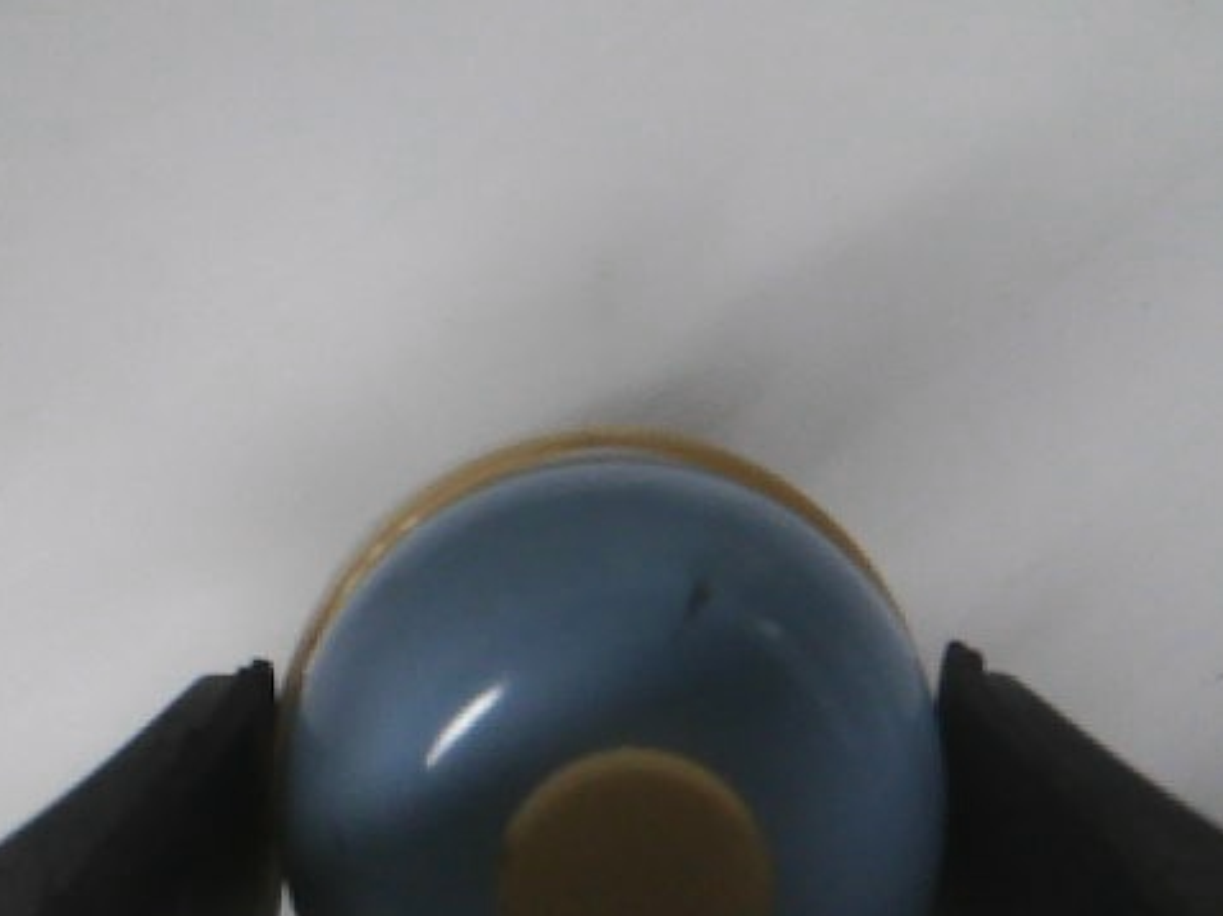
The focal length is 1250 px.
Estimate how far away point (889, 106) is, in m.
0.184
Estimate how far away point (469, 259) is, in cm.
17.6
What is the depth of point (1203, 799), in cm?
17.6
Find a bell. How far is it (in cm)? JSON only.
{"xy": [605, 784], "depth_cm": 8.6}
